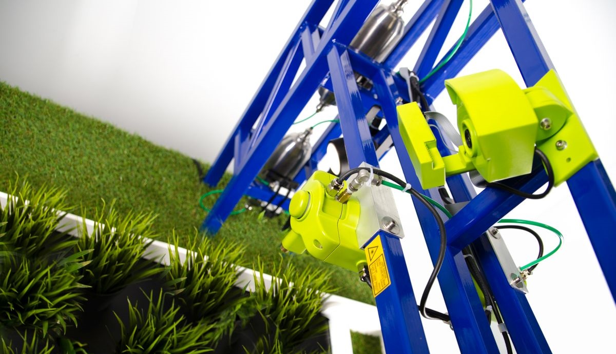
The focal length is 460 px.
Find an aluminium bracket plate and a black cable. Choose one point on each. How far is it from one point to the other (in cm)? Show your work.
Aluminium bracket plate: at (376, 212), depth ~ 75.7 cm
Black cable: at (436, 217), depth ~ 70.8 cm
Difference across the image ~ 8.4 cm
Depth difference = 75.7 - 70.8 = 4.9 cm
Distance = sqrt(difference across the image**2 + depth difference**2) = sqrt(8.4**2 + 4.9**2) = 9.7 cm
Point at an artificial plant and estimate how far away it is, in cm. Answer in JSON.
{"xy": [207, 280], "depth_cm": 127.6}
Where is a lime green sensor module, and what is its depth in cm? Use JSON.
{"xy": [499, 130], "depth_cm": 58.7}
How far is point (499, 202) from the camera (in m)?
0.71
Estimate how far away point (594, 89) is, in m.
1.39
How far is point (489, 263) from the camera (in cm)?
85.4
